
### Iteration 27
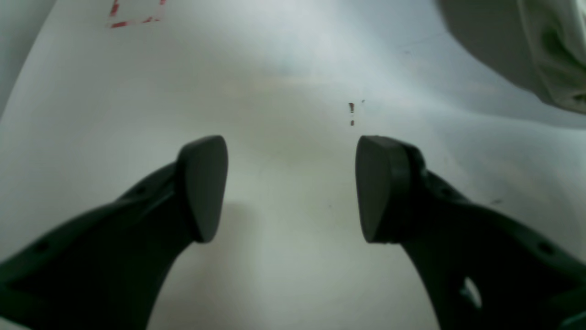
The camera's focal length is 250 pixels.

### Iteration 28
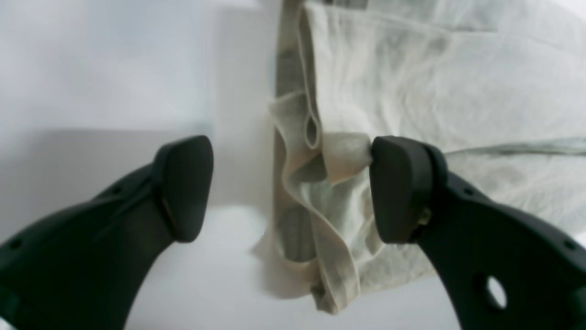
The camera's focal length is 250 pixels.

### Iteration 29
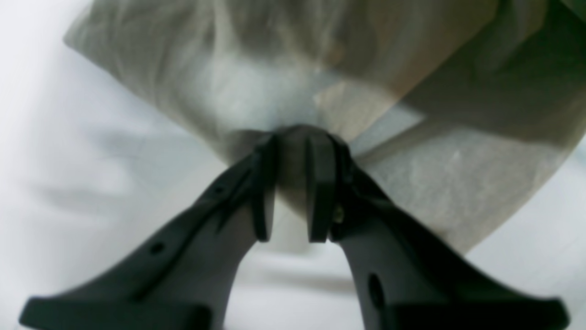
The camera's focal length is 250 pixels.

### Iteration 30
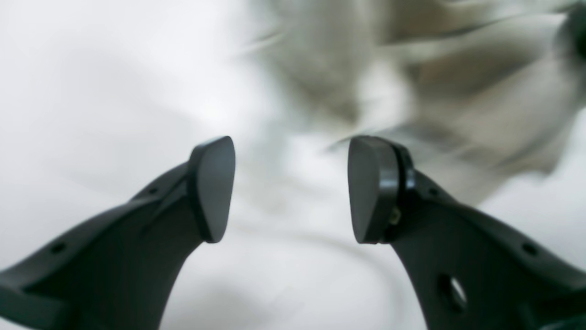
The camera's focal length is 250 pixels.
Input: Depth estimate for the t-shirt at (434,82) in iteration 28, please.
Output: 0.123 meters

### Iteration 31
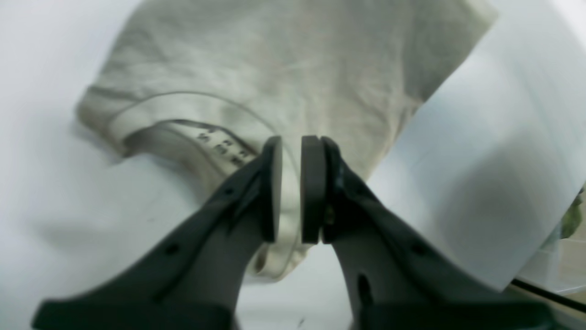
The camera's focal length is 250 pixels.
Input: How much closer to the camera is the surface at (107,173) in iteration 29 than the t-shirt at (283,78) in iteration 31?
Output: 0.084 meters
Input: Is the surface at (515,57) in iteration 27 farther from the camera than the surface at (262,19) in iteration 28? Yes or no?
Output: yes
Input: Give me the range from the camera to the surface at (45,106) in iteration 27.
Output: 0.293 meters
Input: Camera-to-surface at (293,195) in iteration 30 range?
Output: 0.197 meters
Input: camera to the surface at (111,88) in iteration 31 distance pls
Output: 0.194 meters
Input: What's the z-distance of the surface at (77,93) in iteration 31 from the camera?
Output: 0.194 meters
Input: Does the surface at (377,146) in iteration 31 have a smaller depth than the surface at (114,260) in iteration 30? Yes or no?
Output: no
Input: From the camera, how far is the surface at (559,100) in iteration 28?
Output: 0.164 meters
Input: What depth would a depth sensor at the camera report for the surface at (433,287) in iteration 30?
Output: 0.072 meters
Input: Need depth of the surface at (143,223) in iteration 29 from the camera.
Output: 0.127 meters
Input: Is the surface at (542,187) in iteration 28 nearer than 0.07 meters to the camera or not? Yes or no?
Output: no
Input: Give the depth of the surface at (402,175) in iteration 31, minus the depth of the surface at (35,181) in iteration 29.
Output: 0.083 meters
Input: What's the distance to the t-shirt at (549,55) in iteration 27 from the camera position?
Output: 0.183 meters
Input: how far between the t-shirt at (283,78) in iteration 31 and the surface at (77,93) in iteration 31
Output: 0.163 meters
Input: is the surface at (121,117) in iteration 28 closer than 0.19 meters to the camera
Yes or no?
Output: yes
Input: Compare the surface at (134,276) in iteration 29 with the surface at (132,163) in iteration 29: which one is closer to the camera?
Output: the surface at (134,276) in iteration 29
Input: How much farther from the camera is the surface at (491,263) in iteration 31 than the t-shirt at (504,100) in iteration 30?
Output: 0.050 meters
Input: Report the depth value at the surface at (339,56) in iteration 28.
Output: 0.099 meters
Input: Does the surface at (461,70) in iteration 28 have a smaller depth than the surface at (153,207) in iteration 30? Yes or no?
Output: no
